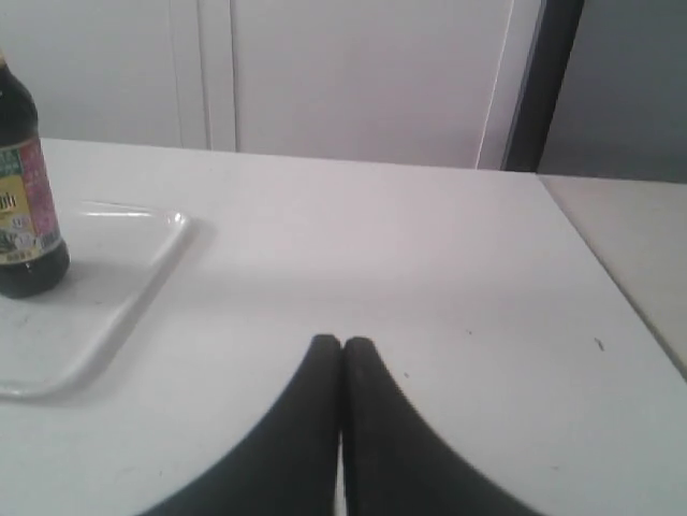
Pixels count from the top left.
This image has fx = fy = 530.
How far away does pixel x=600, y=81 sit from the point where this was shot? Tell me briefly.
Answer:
Approximately 102.8 centimeters.
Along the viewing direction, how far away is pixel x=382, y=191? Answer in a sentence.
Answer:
It's 67.3 centimeters away.
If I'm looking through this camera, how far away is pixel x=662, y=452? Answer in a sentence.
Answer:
It's roughly 35.0 centimeters from the lens.
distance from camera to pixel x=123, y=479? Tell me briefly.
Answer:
Somewhere near 30.9 centimeters.
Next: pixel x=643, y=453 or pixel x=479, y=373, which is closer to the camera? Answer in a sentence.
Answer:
That would be pixel x=643, y=453.
